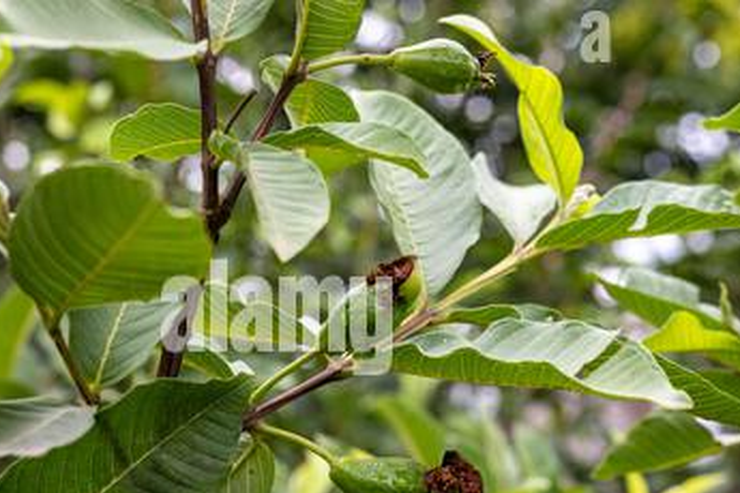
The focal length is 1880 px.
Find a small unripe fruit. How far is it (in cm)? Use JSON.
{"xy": [406, 485], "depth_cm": 52.5}
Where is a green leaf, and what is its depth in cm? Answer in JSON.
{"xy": [541, 361], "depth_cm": 50.8}
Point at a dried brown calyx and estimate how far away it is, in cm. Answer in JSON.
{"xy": [455, 481], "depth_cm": 52.8}
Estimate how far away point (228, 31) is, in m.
0.54
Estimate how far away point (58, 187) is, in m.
0.46
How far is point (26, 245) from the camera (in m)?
0.47
